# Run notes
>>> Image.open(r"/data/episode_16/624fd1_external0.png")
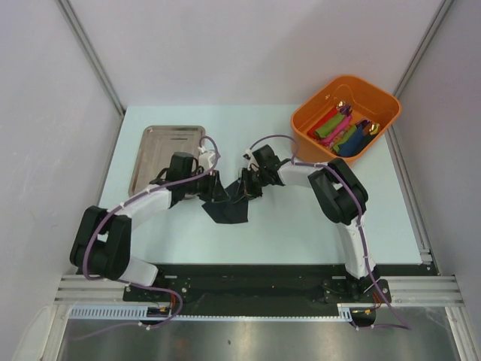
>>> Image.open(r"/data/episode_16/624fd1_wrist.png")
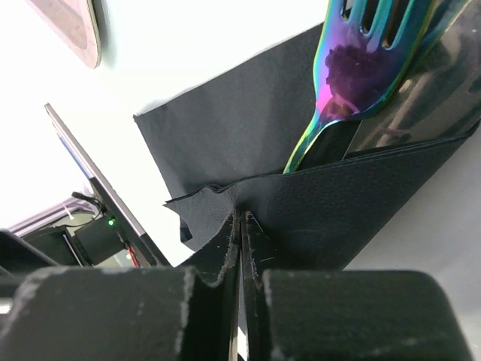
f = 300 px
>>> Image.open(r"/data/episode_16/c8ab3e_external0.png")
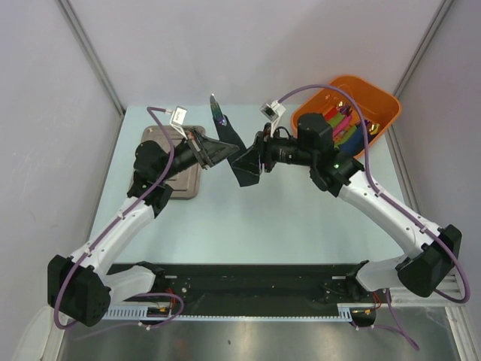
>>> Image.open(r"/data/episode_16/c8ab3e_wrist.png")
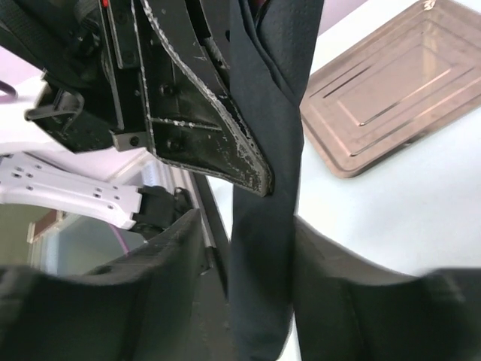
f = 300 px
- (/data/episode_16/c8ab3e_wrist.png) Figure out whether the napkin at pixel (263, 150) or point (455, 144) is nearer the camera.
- the napkin at pixel (263, 150)
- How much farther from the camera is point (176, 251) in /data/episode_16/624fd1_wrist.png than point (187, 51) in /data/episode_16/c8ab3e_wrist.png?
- 16.6 centimetres
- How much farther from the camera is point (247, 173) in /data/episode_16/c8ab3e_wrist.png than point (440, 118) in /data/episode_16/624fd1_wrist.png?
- 5.9 centimetres
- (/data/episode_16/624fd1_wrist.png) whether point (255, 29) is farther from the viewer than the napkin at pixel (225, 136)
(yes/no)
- no
